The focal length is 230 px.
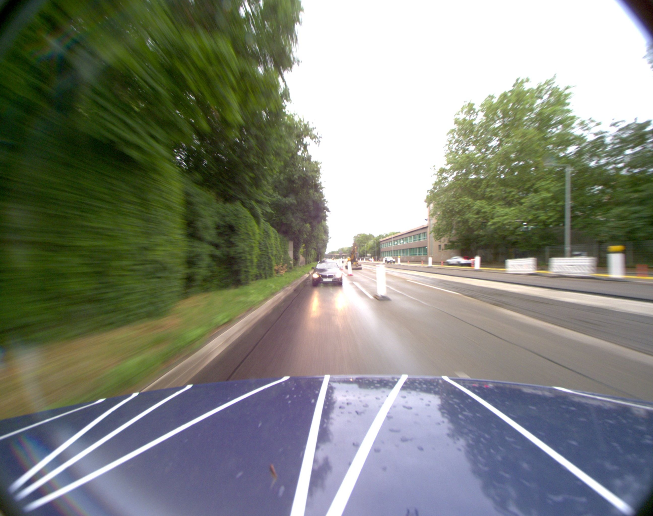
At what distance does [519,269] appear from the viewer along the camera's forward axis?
15795 millimetres

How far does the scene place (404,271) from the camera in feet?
81.0

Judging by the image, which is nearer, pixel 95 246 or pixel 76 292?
pixel 76 292

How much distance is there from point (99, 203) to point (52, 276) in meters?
1.43

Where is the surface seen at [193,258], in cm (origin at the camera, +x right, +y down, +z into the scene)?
(-472, -9, 806)

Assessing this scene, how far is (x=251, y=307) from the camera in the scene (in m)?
7.06

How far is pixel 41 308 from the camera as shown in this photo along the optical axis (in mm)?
3562

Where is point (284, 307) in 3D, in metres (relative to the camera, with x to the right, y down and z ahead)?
(-1.52, 1.66, 8.11)

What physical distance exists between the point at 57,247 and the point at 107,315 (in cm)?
141

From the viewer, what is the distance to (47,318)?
12.2ft

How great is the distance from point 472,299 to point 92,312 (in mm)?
10715

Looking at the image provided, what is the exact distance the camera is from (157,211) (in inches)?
209

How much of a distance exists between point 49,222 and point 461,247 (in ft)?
152

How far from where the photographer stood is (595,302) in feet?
24.0

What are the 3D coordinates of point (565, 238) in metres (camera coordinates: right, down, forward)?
(30.30, -2.76, 29.18)

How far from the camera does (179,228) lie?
264 inches

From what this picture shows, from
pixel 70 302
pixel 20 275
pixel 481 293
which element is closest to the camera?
pixel 20 275

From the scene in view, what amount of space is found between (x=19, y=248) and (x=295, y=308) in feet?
19.6

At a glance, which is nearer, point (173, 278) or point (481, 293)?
point (173, 278)

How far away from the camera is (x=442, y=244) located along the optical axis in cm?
5325

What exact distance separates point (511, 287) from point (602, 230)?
18989 mm

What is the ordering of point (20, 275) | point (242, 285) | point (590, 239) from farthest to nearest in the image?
point (590, 239) > point (242, 285) > point (20, 275)

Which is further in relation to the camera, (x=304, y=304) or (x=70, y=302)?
(x=304, y=304)
